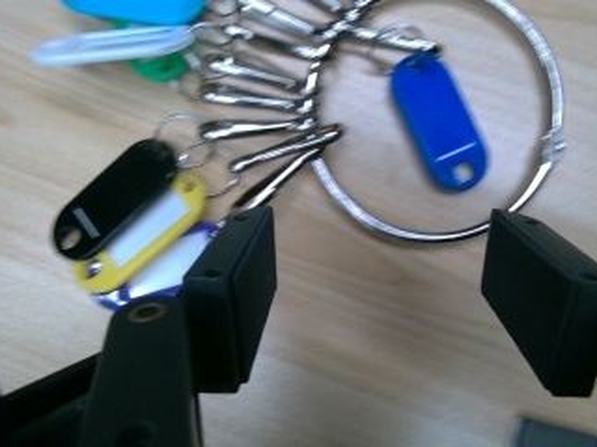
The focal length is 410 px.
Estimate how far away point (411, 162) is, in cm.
13.6
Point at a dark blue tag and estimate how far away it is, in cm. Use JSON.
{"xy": [435, 116], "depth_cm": 13.3}
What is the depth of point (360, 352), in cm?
13.2
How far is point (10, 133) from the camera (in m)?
0.133
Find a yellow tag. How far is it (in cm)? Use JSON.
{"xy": [172, 215], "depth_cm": 12.7}
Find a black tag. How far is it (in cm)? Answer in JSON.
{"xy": [112, 200], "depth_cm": 12.6}
